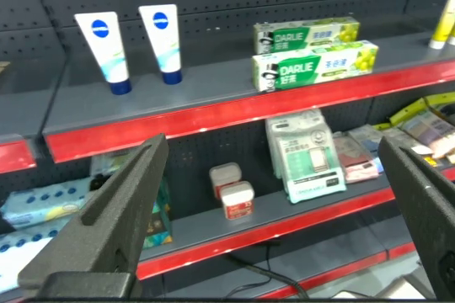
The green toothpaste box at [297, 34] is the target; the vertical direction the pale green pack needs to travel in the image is up.
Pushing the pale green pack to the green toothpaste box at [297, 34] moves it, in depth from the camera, closer
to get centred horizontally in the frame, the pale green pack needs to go left.
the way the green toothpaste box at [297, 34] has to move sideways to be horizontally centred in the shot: left.
